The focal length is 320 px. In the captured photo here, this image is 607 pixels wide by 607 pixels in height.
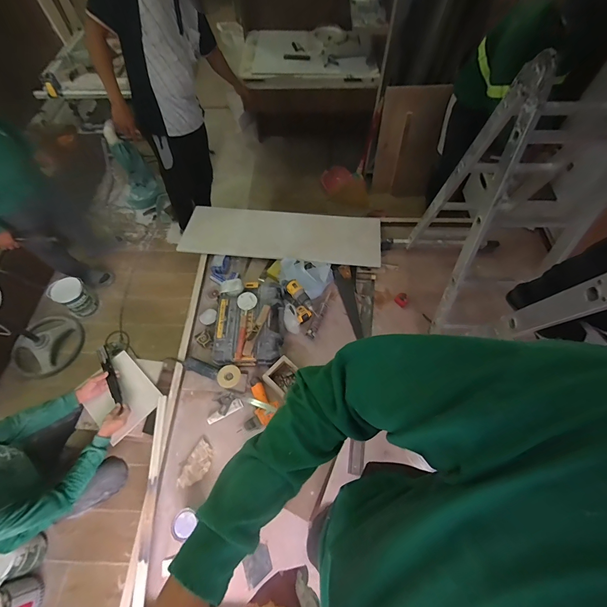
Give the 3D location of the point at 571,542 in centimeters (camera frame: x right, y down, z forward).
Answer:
(12.2, 10.9, 14.7)

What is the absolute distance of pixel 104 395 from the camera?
4.897 feet

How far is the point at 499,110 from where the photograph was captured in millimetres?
925

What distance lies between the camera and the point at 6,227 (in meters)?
1.552

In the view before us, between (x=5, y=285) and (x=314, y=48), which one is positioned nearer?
(x=5, y=285)

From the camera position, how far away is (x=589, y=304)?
0.673 meters

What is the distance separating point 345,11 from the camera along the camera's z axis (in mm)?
2001

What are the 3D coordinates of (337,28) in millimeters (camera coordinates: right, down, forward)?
(224, -1812, 2116)

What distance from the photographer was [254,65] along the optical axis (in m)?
2.064

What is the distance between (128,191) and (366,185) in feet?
6.002

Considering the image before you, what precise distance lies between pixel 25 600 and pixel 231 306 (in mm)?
1492

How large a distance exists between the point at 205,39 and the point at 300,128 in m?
0.786

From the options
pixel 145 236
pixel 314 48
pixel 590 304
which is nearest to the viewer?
pixel 590 304

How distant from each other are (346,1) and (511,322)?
219.6cm

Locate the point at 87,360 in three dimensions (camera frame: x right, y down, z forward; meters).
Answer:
(-1.342, 0.352, 2.000)

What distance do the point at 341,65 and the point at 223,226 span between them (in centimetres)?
129.0

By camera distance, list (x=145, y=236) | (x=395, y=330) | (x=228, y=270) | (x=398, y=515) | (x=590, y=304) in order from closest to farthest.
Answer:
1. (x=398, y=515)
2. (x=590, y=304)
3. (x=395, y=330)
4. (x=228, y=270)
5. (x=145, y=236)

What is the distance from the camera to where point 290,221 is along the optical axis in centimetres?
173.5

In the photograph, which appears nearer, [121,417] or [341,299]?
[121,417]

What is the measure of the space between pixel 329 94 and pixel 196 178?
0.998m

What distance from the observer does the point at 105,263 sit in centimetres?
225.8

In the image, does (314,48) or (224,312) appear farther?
(314,48)

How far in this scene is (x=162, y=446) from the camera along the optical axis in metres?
1.374
